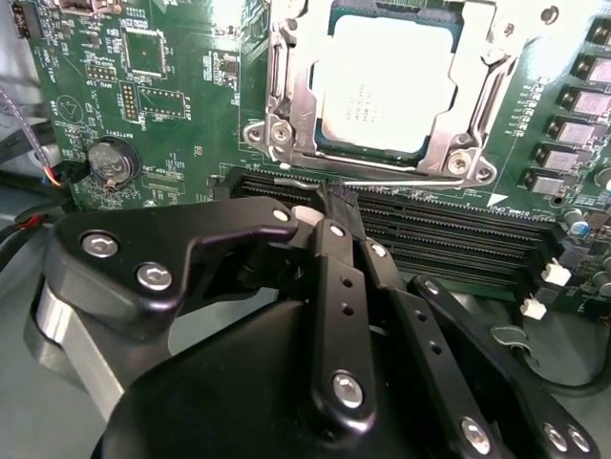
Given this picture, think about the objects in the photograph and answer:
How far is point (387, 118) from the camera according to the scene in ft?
0.446

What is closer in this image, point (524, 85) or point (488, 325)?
point (524, 85)

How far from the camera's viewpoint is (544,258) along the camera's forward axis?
0.153m

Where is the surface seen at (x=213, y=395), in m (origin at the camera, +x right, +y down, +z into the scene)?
(-0.015, 0.028, 0.062)

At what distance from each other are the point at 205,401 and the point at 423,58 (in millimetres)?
118

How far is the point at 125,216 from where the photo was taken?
8.6 centimetres

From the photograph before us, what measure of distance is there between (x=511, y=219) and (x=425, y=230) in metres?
0.035

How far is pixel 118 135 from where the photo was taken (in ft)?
0.554

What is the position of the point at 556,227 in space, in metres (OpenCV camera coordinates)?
(0.104, 0.000, 0.154)

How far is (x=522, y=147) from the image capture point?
0.142 metres

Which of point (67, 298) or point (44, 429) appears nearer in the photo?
point (67, 298)

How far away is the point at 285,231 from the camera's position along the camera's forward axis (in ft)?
0.374

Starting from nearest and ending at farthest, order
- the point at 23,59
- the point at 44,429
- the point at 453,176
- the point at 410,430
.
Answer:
the point at 410,430, the point at 44,429, the point at 453,176, the point at 23,59

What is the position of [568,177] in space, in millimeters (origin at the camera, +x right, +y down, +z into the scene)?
(102, -19, 144)

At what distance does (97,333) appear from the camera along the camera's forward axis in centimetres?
7.1

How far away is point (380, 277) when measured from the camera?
0.113 meters

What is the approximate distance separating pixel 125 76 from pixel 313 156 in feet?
0.273

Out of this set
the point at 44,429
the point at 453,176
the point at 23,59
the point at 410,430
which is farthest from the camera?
the point at 23,59

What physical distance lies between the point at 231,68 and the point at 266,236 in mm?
73

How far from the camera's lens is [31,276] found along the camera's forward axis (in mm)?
168

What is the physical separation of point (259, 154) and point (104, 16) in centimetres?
7.7

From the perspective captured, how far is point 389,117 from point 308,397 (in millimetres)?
104

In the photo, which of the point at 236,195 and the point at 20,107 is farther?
the point at 20,107
